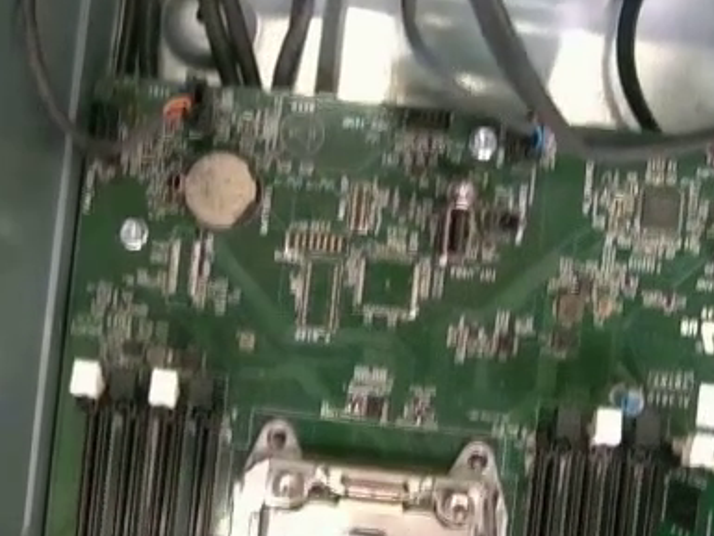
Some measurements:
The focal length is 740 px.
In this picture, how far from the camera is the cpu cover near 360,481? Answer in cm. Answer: 19.6 centimeters
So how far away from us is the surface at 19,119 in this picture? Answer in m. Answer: 0.173 meters
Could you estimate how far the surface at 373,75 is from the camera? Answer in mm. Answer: 224 millimeters
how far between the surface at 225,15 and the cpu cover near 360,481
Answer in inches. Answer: 5.5 inches
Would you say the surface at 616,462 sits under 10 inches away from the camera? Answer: Yes
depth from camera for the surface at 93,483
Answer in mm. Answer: 199 millimeters
